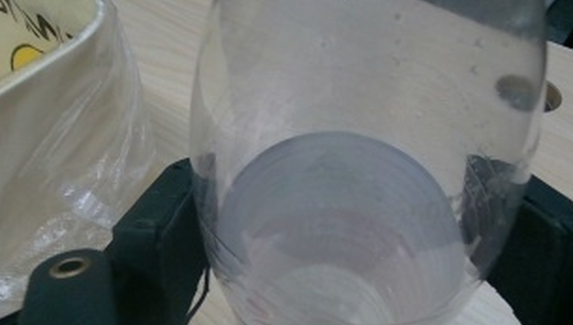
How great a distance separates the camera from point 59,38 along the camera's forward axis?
196mm

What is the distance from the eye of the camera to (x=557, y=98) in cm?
33.0

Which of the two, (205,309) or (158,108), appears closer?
(205,309)

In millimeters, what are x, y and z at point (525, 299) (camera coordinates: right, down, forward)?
(46, 27, 77)

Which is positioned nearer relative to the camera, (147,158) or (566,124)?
(147,158)

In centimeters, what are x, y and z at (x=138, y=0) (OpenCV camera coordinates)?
(-15.2, -16.6, 42.0)

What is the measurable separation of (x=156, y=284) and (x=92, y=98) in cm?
10.5

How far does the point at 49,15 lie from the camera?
7.45 inches

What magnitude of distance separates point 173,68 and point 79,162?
0.211 metres

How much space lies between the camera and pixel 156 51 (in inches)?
14.52

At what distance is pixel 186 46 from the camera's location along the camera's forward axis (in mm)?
373

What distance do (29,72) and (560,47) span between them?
0.422 m

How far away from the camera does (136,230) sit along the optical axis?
6.8 cm

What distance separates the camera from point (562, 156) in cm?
28.9

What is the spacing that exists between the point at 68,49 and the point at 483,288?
236mm

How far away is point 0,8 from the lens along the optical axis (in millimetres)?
224

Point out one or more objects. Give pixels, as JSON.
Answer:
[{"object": "bottle", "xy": [365, 162]}]
